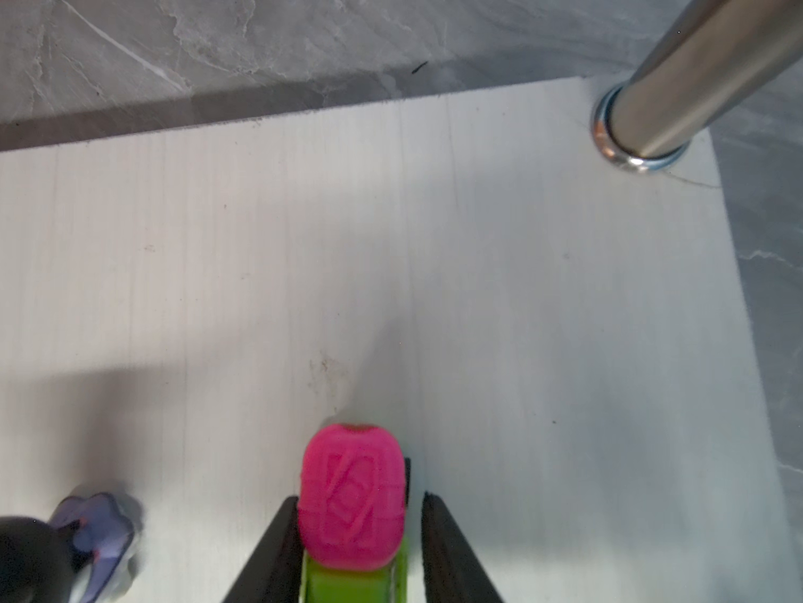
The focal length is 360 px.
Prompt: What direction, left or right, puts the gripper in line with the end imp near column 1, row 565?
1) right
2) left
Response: 2

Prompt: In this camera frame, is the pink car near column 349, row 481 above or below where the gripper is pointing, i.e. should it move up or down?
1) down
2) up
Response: 2

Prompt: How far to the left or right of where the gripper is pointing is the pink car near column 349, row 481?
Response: Left 0.002 m

